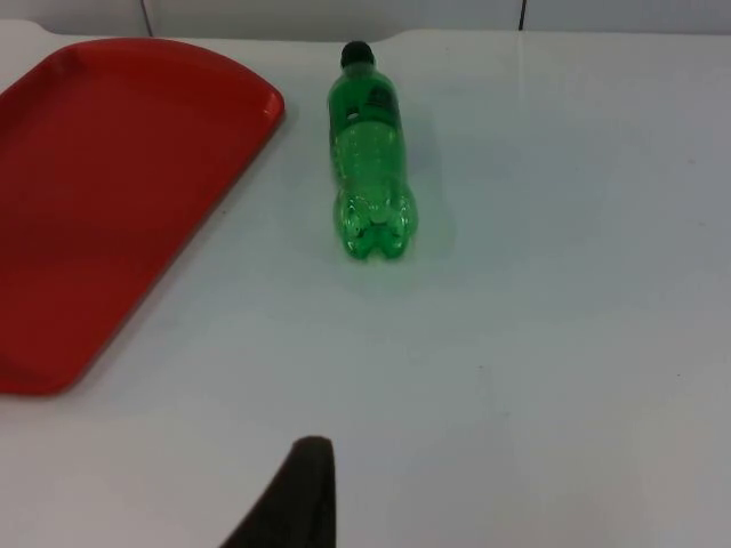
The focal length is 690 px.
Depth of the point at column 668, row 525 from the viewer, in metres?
0.378
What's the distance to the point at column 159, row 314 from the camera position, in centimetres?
49.0
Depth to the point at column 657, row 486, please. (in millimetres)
392
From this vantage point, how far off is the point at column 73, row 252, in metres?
0.529
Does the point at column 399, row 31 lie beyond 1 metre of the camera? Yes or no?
No
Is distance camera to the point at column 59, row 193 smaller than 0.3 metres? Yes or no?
No
